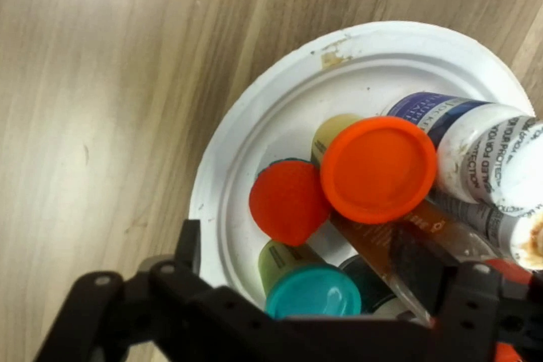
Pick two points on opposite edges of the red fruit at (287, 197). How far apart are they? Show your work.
Actual size ≈ 4.3 cm
Opposite edges: (261, 172), (318, 227)
Size in pixels = sqrt((318 - 261)^2 + (227 - 172)^2) = 79 px
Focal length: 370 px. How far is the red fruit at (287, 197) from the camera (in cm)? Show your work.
Depth = focal length * actual size / size in pixels = 370 * 4.3 / 79 = 20.1 cm
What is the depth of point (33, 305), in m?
0.233
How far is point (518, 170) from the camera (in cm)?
14.1
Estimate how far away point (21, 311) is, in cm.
23.4
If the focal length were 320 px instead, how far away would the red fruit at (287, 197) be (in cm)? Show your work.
Depth = focal length * actual size / size in pixels = 320 * 4.3 / 79 = 17.4 cm
